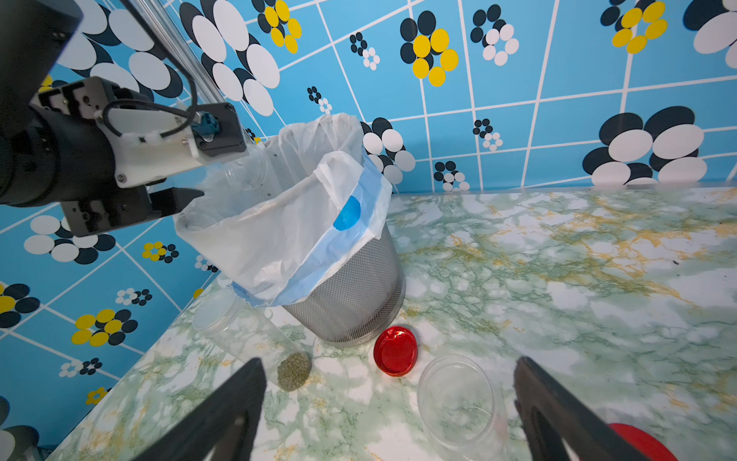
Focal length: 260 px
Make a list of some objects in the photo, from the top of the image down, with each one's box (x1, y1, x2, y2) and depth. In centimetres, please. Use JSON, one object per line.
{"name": "white trash bag", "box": [175, 114, 392, 306], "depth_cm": 25.0}
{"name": "mesh trash can", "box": [283, 225, 405, 347], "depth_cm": 36.7}
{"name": "red lid", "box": [373, 326, 418, 376], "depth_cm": 37.7}

